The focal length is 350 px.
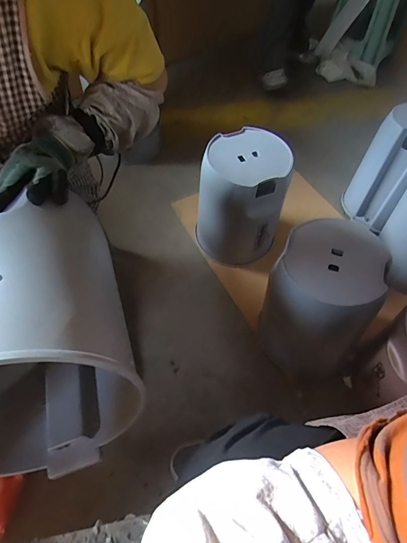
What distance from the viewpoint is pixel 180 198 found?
4.189 ft

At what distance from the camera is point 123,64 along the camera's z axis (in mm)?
550

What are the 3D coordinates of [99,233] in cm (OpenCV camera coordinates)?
(-16.5, -6.1, 54.9)

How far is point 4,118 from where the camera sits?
48.7 cm

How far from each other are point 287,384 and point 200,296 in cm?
34.5

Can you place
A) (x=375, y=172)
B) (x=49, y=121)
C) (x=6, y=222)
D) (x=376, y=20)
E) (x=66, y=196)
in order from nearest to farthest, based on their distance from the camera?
1. (x=6, y=222)
2. (x=66, y=196)
3. (x=49, y=121)
4. (x=375, y=172)
5. (x=376, y=20)

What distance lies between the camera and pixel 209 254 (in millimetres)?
1109

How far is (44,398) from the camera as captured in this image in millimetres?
490

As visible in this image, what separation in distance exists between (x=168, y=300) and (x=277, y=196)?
0.432 m

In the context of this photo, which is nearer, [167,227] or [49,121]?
[49,121]

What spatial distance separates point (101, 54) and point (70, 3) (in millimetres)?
75

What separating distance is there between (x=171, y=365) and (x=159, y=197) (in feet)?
2.061

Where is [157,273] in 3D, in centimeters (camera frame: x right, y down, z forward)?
(-14.5, 0.7, 109.5)

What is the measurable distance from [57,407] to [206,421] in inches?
18.46

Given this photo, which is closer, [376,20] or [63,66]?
[63,66]

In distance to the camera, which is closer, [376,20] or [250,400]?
[250,400]

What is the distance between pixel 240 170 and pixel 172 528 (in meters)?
0.788

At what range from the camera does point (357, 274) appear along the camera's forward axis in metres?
0.678

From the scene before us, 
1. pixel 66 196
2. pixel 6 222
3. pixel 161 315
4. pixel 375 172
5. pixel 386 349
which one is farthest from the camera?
pixel 375 172

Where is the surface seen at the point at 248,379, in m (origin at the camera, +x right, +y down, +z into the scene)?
(0.118, 0.279, 0.897)

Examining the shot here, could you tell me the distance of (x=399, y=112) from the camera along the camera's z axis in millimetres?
1066

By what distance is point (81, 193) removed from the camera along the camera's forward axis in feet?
2.394

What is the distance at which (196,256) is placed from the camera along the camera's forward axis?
113.0 centimetres
